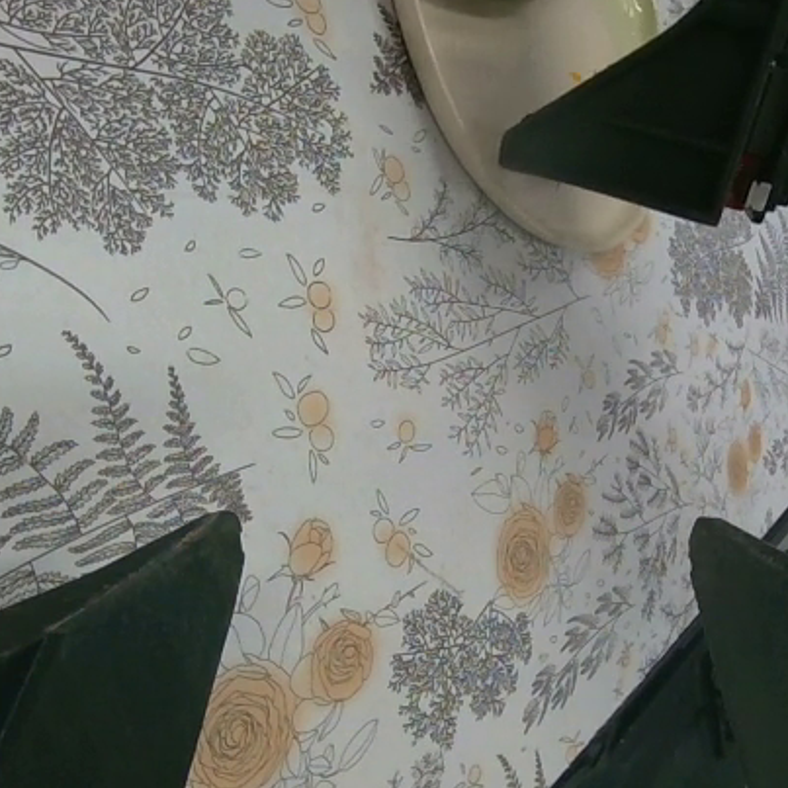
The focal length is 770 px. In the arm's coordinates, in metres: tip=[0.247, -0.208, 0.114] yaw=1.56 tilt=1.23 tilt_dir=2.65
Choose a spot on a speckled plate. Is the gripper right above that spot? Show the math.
Speckled plate: pixel (493, 55)
Going straight down, the gripper lands at: (185, 528)
Error right in the image: about 0.110 m
Error up in the image: about 0.186 m
Image right, in the arm's axes = (cos(yaw), sin(yaw)) = (cos(1.56), sin(1.56)) = (0.011, 1.000)
Image up, in the arm's axes = (-sin(yaw), cos(yaw)) = (-1.000, 0.011)
Move = error right * image right + error up * image up = 0.110 * (0.011, 1.000) + 0.186 * (-1.000, 0.011) = (-0.185, 0.112) m
New position = tip + move = (0.247, -0.208) + (-0.185, 0.112) = (0.062, -0.096) m
Length of the move = sqrt((-0.185)^2 + 0.112^2) = 0.216 m
Lined up (within 0.02 m)? 0.216 >= 0.02, so no
